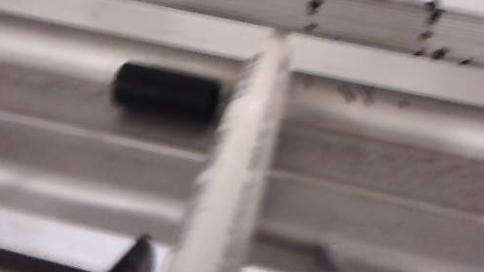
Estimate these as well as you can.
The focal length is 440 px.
Not the length, the width: how wide is the short black cylindrical cap located at column 166, row 91? Answer: about 16 millimeters
What is the true length of the short black cylindrical cap located at column 166, row 91, not its size in pixels? Answer: about 34 millimeters
